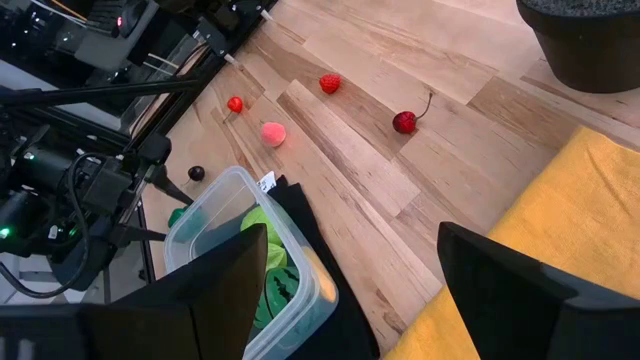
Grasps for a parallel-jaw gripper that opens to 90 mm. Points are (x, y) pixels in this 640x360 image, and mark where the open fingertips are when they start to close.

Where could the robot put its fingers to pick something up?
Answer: [[320, 99], [346, 73]]

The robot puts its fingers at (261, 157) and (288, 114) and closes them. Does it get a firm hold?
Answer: Yes

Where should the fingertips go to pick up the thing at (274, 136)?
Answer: [[274, 153], [278, 121]]

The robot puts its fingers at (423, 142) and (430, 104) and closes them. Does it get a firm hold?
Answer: No

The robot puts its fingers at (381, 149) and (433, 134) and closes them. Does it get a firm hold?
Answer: No

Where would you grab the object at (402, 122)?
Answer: [[388, 137], [425, 111]]

